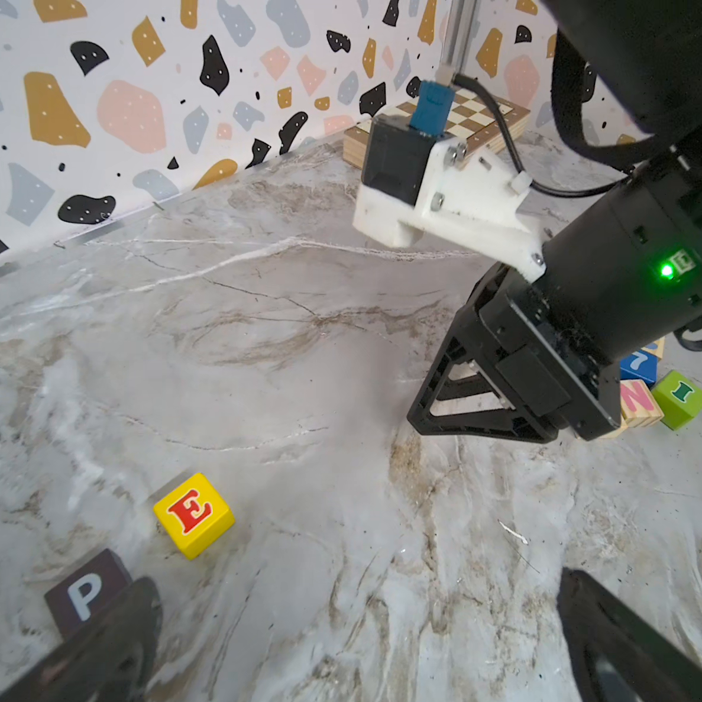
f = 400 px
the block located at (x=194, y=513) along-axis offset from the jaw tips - 90 mm.
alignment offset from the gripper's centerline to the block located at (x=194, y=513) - 87 mm left and 67 mm down.
